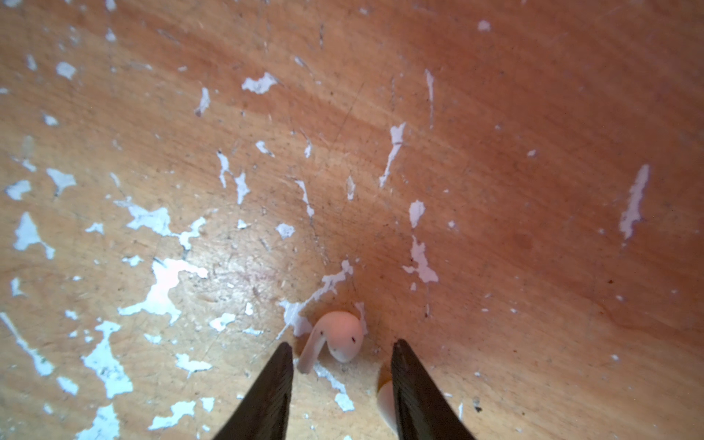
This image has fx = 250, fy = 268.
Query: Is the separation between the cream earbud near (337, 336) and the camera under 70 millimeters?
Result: Nope.
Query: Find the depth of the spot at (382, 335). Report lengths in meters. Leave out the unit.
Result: 0.105
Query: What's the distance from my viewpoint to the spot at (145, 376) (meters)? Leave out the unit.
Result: 0.102
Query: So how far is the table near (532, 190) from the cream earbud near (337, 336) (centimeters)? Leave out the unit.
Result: 9.4
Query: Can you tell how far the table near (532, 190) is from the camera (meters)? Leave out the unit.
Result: 0.098
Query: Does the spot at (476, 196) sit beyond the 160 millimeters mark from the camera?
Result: Nope.
